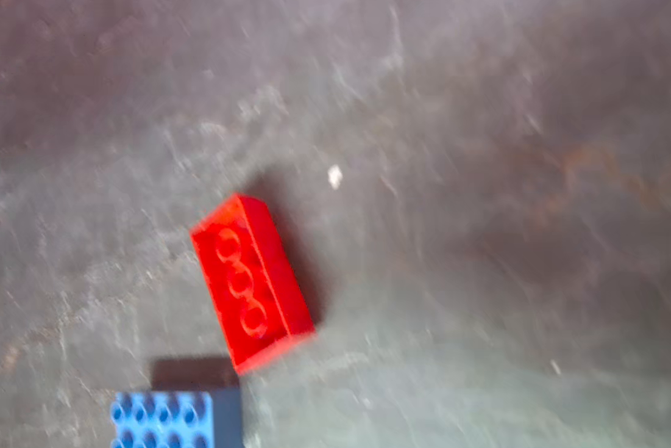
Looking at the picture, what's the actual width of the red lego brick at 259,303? roughly 3.7 cm
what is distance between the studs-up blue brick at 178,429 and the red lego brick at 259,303 roughly 7.2 cm
